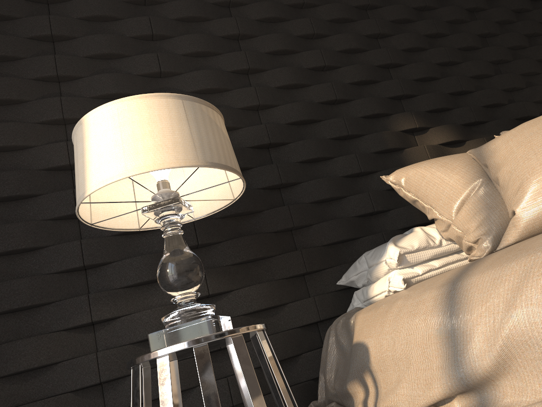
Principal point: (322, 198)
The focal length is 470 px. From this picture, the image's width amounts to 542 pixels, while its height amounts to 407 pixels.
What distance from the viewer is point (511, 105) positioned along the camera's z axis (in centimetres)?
273

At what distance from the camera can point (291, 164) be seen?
2.08 metres

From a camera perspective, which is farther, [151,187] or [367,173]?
[367,173]

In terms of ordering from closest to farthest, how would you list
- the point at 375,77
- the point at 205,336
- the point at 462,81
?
the point at 205,336 < the point at 375,77 < the point at 462,81

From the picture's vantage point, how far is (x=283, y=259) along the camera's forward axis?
6.25ft

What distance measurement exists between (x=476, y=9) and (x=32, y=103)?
256 centimetres

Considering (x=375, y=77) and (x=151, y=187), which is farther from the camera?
(x=375, y=77)

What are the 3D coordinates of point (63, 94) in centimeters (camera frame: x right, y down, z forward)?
(-105, -42, 189)

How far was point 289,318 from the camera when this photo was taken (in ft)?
6.02

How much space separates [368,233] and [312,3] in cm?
129

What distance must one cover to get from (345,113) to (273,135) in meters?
0.43

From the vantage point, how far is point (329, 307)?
1889mm

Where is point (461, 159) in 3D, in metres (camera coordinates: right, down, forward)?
(0.49, -0.14, 1.64)

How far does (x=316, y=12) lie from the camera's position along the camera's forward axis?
2.51m

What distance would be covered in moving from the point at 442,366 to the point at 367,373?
41 cm

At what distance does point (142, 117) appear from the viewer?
1184 millimetres

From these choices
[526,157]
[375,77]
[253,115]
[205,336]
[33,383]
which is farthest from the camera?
[375,77]

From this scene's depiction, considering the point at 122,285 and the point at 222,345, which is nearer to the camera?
the point at 222,345

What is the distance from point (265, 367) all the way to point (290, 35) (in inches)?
65.5

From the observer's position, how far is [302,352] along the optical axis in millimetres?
1797

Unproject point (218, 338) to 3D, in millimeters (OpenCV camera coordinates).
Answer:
(-239, 323, 1076)

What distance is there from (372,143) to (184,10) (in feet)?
3.56

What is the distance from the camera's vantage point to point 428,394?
42.0 inches
